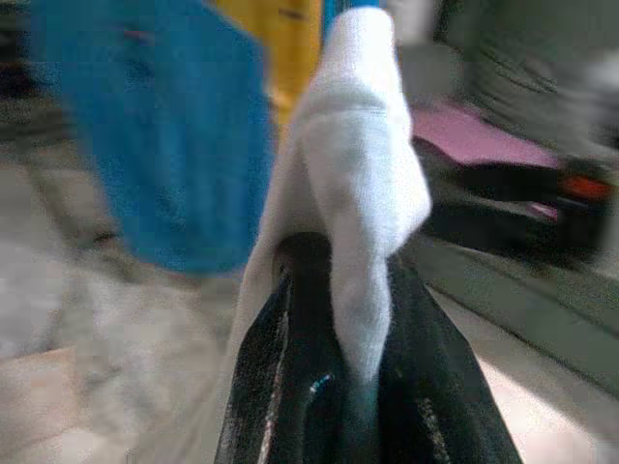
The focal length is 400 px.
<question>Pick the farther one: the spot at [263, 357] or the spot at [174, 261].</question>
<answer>spot at [174, 261]</answer>
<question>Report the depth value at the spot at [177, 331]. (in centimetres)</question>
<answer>92.4</answer>
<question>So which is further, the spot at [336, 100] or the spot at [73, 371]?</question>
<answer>spot at [73, 371]</answer>
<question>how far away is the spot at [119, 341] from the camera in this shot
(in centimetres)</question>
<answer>88.6</answer>
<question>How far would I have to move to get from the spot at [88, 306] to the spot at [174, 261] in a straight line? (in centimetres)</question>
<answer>27.4</answer>
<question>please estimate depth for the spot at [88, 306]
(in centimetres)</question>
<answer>93.9</answer>
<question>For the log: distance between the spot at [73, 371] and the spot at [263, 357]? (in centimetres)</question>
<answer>96.7</answer>
